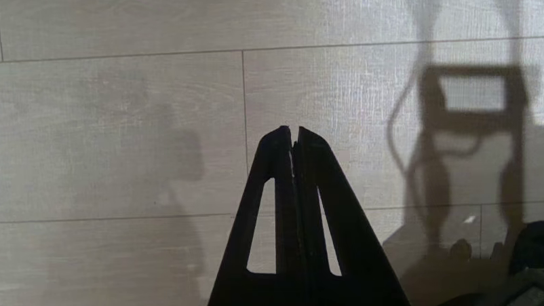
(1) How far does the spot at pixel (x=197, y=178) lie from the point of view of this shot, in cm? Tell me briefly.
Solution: The spot at pixel (x=197, y=178) is at a depth of 53.3 cm.
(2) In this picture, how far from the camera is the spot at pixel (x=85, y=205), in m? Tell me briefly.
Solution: The spot at pixel (x=85, y=205) is at a depth of 0.535 m.
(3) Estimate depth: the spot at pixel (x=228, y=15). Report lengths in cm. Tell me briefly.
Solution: The distance from the camera to the spot at pixel (x=228, y=15) is 51.1 cm.
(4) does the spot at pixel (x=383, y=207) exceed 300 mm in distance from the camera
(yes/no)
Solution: Yes
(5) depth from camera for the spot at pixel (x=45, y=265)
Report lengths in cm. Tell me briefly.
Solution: From the lens, the spot at pixel (x=45, y=265) is about 54.3 cm away.
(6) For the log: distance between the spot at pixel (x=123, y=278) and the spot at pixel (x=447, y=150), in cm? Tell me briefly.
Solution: distance from the spot at pixel (x=123, y=278) to the spot at pixel (x=447, y=150) is roughly 42.8 cm
